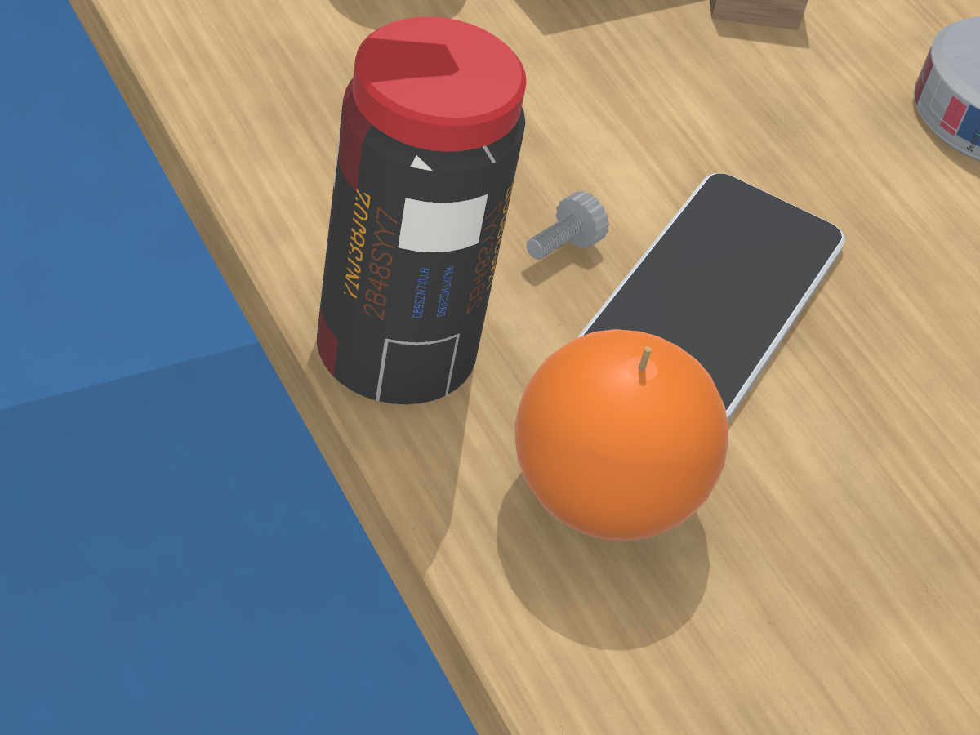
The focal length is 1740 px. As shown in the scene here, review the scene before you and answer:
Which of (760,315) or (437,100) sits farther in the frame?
(760,315)

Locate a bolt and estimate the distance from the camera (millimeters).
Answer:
[572,225], 754 millimeters

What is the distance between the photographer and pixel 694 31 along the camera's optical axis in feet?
2.929

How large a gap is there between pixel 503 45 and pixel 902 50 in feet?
1.201

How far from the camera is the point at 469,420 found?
68.9cm

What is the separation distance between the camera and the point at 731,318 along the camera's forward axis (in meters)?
0.740

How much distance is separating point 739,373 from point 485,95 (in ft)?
0.618

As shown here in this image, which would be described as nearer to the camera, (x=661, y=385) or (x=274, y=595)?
(x=661, y=385)

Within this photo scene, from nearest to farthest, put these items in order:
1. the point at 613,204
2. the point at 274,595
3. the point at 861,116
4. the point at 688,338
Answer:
the point at 688,338
the point at 613,204
the point at 861,116
the point at 274,595

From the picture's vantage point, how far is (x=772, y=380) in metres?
0.730

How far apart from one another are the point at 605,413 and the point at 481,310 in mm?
82

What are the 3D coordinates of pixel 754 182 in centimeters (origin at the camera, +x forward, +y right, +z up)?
(81.7, 12.4, 8.7)

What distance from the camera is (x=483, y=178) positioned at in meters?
0.604

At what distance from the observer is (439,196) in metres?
0.603

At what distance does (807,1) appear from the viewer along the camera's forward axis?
2.933 ft

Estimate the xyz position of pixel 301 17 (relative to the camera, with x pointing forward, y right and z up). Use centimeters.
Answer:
(85.1, -9.2, 17.1)

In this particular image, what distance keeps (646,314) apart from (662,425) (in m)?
0.130

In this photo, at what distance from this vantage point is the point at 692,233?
773 millimetres
